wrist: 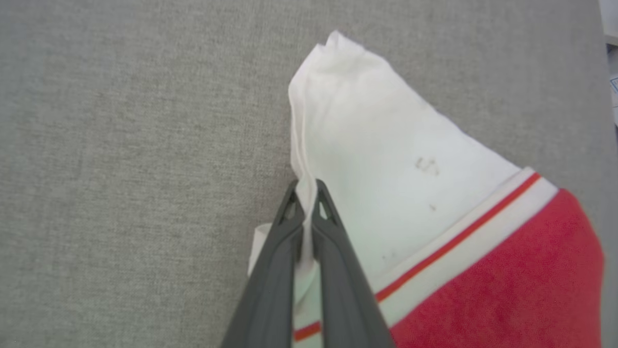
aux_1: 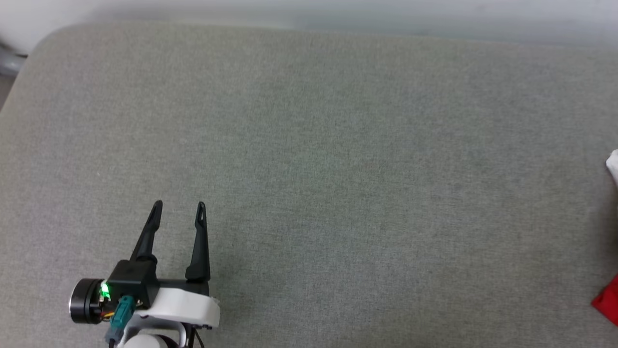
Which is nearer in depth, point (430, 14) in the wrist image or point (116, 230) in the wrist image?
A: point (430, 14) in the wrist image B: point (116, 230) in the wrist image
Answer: B
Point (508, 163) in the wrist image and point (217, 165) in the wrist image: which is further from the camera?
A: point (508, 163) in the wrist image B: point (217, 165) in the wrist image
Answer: A
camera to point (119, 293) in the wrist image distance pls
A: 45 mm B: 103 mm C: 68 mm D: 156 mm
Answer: B
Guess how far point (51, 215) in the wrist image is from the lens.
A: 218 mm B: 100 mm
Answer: B
